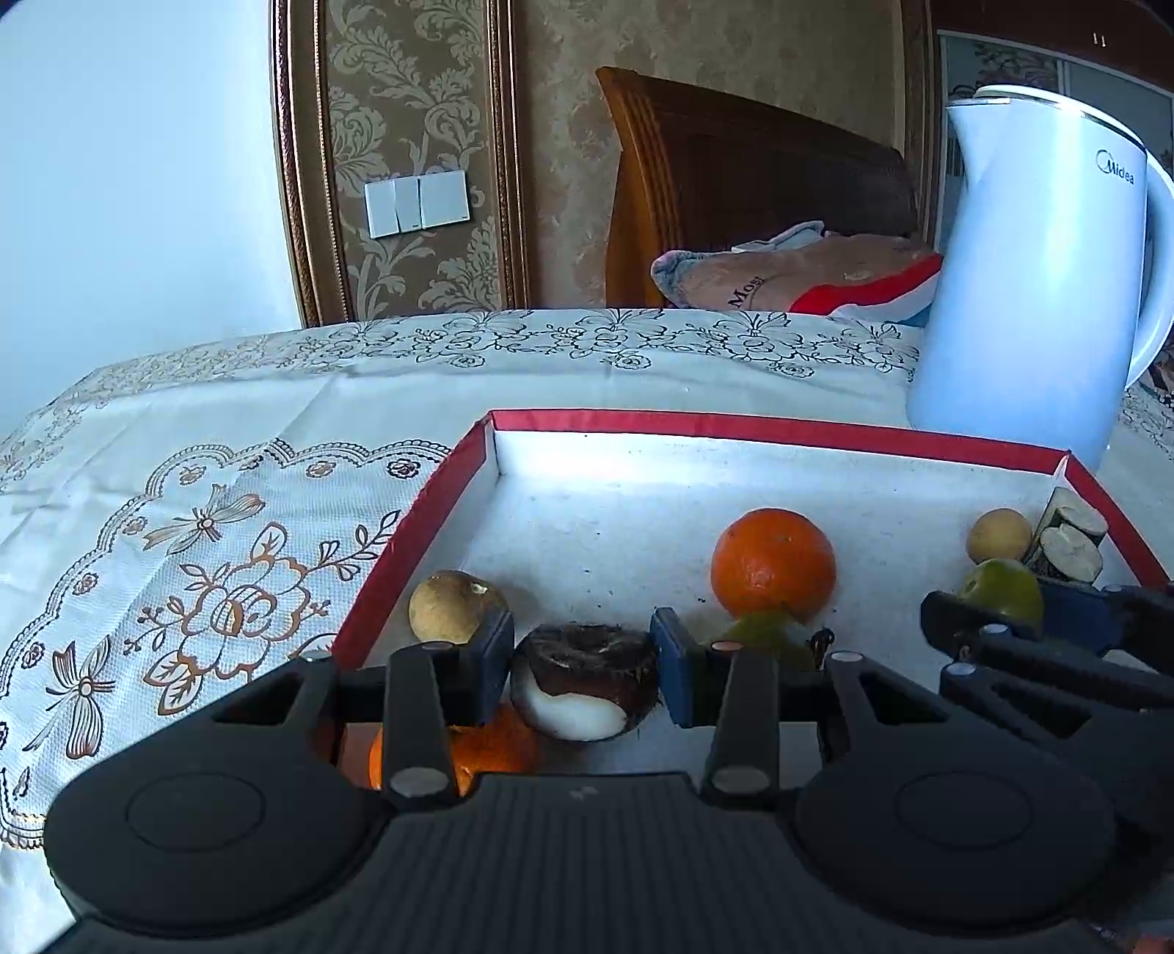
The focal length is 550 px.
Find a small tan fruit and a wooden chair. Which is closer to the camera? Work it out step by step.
Small tan fruit: pixel (452, 606), depth ~ 16.7 cm
Wooden chair: pixel (734, 184), depth ~ 111.9 cm
Depths: 16.7 < 111.9
Closer to the camera: small tan fruit
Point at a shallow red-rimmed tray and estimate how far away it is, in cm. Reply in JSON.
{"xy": [734, 425], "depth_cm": 24.4}
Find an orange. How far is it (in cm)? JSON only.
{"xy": [478, 749], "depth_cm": 11.9}
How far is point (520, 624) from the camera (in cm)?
19.2
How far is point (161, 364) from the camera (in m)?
0.50
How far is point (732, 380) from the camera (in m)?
0.36
